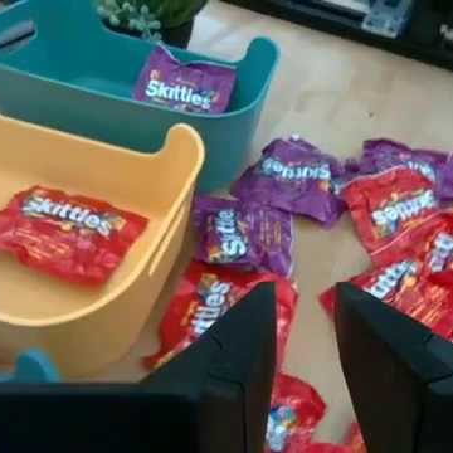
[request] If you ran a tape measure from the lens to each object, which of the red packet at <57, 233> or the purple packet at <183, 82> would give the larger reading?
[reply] The purple packet
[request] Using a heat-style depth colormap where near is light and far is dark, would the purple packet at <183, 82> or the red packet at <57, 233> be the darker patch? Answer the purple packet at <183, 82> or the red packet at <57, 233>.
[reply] The purple packet
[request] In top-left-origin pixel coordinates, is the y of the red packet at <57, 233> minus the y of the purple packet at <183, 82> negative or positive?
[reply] Positive
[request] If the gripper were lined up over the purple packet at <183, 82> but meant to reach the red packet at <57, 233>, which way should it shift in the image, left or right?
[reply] Left
